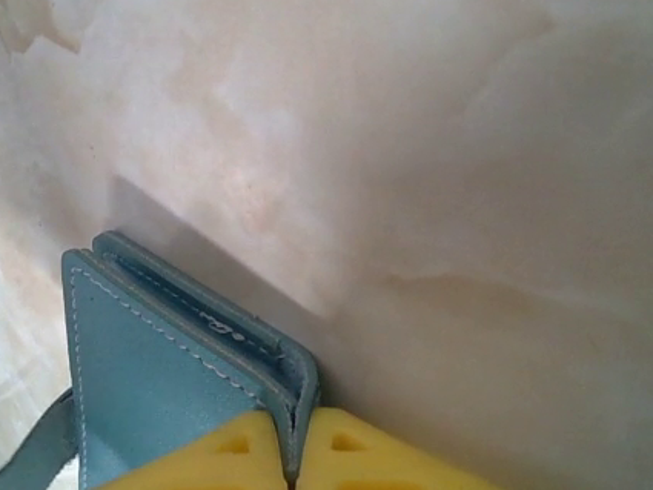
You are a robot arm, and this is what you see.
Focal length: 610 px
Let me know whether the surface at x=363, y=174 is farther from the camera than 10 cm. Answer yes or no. no
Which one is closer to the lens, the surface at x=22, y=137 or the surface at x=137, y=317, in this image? surface at x=137, y=317
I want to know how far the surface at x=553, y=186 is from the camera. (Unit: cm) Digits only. 6.3
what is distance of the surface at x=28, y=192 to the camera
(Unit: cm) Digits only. 16.1
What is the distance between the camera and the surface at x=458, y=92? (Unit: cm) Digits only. 6.6
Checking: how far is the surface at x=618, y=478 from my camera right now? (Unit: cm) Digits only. 7.1
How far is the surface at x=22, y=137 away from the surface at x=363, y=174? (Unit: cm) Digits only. 11.1
